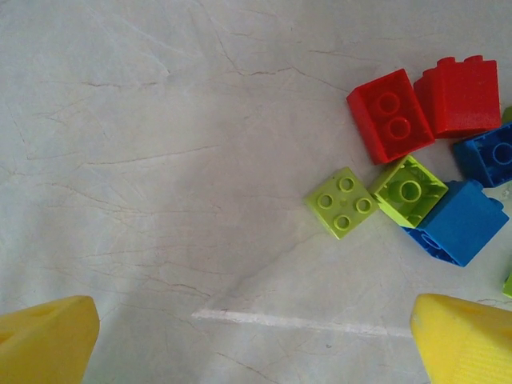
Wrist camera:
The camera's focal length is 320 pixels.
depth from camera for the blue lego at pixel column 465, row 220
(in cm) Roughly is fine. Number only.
17

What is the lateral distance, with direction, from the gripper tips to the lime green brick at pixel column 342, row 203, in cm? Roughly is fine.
5 right

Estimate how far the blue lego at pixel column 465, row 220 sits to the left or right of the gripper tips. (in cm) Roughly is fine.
12 right

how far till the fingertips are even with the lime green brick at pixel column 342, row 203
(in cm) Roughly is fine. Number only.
10

